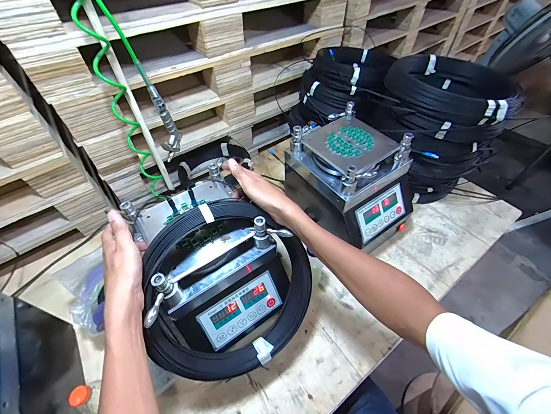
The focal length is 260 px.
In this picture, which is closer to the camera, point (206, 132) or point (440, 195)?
point (440, 195)

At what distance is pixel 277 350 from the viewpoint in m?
0.474

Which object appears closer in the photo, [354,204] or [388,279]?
[388,279]

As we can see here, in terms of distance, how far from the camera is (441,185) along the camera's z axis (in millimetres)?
753

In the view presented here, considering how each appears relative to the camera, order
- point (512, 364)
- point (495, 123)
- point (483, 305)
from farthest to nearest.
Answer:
point (483, 305)
point (495, 123)
point (512, 364)

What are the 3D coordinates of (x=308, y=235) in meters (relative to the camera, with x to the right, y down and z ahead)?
(0.052, 0.045, 0.408)

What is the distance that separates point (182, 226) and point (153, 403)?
0.737ft

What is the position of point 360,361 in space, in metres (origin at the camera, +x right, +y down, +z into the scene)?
(0.184, 0.336, 0.558)

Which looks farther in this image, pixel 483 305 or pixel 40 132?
pixel 483 305

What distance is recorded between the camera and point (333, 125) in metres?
0.655

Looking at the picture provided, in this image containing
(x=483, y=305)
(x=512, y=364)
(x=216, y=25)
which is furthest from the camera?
(x=483, y=305)

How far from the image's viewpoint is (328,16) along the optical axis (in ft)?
3.084

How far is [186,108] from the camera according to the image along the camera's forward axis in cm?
85.4

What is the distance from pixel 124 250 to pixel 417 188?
78.5 centimetres

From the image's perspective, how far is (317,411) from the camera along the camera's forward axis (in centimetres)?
50.8

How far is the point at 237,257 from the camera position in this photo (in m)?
0.459

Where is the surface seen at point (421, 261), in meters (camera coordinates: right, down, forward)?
(0.399, 0.148, 0.702)

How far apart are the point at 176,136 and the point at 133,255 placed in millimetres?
414

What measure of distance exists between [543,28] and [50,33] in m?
1.732

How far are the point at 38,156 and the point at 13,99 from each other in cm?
14.5

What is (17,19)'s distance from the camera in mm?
529

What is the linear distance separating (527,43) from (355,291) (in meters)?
1.558

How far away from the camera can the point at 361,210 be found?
1.948ft
